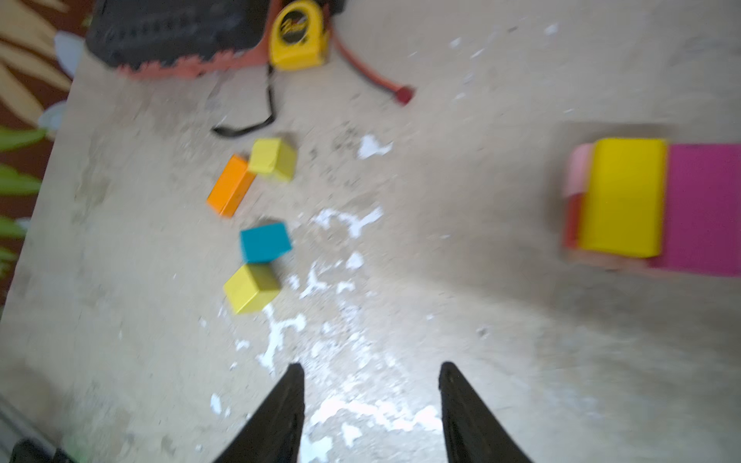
Input: Dragging both straight at the camera, does the yellow cube located at (253, 286) reach it before the yellow brick located at (621, 224)?
Output: No
Input: Would the yellow brick located at (621, 224) get closer to the centre if the camera's view shifted right?
Output: Yes
Input: Measuring each object's horizontal distance from the right edge of the image, which is farther, the yellow cube located at (253, 286) or the yellow brick located at (621, 224)?
Output: The yellow cube
Input: Dragging both straight at the camera, does the yellow brick located at (621, 224) reach it after the orange brick located at (235, 180)?
Output: No
